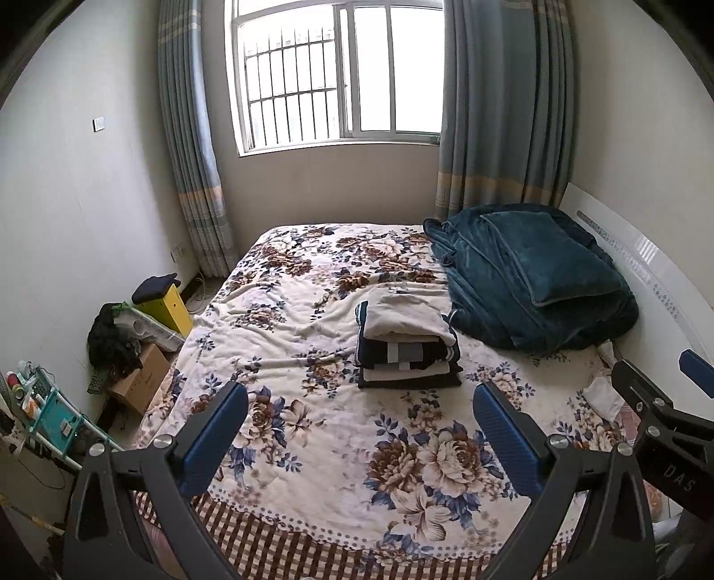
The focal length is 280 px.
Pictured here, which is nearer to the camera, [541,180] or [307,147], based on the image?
[541,180]

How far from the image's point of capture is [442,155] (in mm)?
1441

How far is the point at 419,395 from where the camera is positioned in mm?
719

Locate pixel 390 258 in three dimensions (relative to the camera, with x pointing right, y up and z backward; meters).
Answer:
(0.154, 0.209, -1.300)

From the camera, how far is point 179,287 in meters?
1.93

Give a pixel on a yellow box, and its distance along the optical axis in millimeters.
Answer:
(172, 308), 1422 millimeters

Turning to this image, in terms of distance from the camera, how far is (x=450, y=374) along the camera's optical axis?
728mm

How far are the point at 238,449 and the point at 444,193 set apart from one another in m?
1.68

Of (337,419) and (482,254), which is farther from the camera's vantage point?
(482,254)

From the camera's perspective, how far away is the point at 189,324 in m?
1.61

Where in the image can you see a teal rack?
(54, 415)

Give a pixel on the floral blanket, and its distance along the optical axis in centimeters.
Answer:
[313,428], 64.8 centimeters

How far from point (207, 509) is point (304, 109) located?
88.42 inches

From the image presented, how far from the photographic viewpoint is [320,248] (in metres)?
1.41

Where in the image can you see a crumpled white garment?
(603, 395)

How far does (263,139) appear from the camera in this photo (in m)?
1.78

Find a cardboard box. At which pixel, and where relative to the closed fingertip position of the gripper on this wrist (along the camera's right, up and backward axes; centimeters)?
[143, 379], offset (-116.8, -39.2, -96.2)

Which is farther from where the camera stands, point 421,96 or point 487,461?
point 421,96

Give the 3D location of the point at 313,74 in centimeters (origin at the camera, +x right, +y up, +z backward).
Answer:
(-32.5, 162.9, -143.3)

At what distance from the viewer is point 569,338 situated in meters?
0.67

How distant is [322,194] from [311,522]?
1837 mm

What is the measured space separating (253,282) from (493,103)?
1629 millimetres
